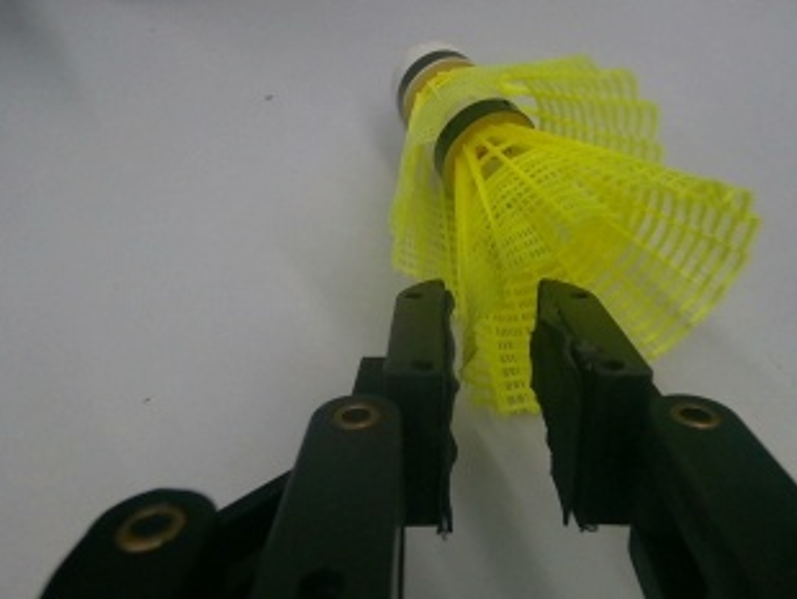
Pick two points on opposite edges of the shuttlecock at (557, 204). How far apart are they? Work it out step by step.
Physical size ~ 8.1 cm
Edge pixels: (474, 64), (648, 356)
Size in pixels = sqrt((648 - 474)**2 + (356 - 64)**2) = 340 px
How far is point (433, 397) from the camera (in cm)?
7.3
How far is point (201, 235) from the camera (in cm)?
14.7
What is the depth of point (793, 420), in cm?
13.4
